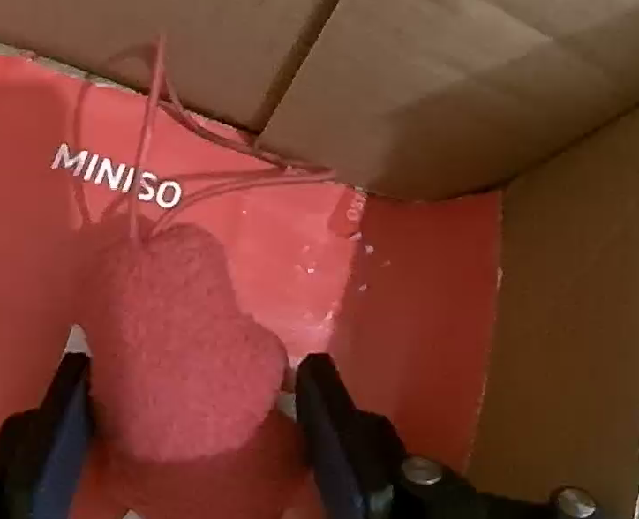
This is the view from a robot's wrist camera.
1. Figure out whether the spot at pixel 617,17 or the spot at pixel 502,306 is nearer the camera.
The spot at pixel 617,17.
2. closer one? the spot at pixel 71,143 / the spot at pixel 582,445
The spot at pixel 582,445.
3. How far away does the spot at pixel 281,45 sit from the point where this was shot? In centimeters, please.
Approx. 11.0 centimeters.
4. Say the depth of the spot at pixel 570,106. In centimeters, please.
Approx. 10.6 centimeters.
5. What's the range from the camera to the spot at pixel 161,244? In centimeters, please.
Approx. 11.6 centimeters.
